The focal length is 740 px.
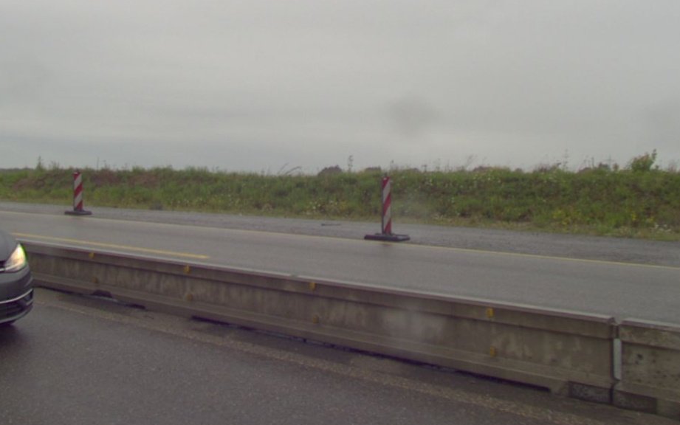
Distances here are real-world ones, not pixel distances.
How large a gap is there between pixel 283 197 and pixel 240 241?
12332 millimetres

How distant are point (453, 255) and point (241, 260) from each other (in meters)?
3.38

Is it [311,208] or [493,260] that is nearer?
[493,260]

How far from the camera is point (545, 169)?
25.5 m

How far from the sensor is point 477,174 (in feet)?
89.6

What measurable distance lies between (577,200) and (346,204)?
718 centimetres

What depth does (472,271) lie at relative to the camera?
1035 centimetres

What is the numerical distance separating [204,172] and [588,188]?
16782mm

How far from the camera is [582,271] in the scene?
1037 centimetres

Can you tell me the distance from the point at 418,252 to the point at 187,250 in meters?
3.91

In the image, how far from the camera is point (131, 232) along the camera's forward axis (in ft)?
51.8

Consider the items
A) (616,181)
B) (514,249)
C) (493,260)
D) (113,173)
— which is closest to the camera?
(493,260)

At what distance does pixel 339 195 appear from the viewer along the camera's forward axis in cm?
2509

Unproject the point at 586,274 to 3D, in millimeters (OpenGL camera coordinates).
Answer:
(3232, -766, -10246)

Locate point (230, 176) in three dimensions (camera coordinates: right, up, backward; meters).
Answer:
(-4.66, 1.47, -30.94)

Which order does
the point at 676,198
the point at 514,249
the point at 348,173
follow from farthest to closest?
the point at 348,173, the point at 676,198, the point at 514,249

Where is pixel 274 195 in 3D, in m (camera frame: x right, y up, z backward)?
(-2.38, 0.60, -26.41)

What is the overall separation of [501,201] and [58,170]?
25.1 meters

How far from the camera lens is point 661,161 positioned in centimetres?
2025

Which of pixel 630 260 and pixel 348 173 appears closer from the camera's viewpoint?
pixel 630 260

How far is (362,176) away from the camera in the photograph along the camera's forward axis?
29.9 meters

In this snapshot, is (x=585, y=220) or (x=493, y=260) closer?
(x=493, y=260)

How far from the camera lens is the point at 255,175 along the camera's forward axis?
29.4 metres
